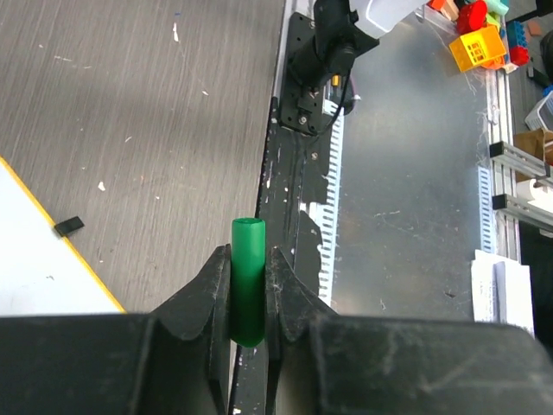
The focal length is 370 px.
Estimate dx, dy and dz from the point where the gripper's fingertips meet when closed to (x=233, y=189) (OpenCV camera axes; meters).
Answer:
(-0.044, -0.042, 0.337)

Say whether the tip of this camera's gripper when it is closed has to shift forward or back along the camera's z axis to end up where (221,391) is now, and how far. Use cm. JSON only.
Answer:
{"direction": "back", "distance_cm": 5.5}

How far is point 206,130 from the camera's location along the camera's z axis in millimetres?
482

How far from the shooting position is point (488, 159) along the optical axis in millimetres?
793

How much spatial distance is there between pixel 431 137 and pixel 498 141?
216 millimetres

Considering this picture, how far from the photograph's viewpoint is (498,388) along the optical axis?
0.101 feet

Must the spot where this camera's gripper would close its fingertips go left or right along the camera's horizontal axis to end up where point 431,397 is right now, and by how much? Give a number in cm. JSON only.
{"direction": "right", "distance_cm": 2.5}

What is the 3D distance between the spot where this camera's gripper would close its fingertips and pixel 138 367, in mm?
112

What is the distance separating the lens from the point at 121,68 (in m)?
0.441

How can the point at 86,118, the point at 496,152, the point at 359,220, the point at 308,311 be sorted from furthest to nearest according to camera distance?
1. the point at 496,152
2. the point at 359,220
3. the point at 86,118
4. the point at 308,311

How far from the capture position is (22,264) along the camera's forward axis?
0.291 m

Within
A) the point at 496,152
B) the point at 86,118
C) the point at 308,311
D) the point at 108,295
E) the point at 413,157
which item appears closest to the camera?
the point at 308,311

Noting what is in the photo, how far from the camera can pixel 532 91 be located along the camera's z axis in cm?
269.0

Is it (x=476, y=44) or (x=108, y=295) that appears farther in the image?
(x=476, y=44)

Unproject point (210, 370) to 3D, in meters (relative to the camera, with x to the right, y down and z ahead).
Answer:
(-0.013, 0.032, 0.072)

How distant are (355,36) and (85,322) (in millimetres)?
477

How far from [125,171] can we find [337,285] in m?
0.322

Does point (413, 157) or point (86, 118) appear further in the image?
point (413, 157)

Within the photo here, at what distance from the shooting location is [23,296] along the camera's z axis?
0.275 meters

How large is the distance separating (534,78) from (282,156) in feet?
9.758

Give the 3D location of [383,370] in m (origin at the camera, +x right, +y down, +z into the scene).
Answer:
(0.009, 0.013, 0.031)

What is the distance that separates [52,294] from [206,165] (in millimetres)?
235

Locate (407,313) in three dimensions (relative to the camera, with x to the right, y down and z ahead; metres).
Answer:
(0.202, 0.164, 0.592)

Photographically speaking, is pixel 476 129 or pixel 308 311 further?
pixel 476 129

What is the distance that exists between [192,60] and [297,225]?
264mm

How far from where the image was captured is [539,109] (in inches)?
99.75

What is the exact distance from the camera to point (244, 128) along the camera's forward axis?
0.512 meters
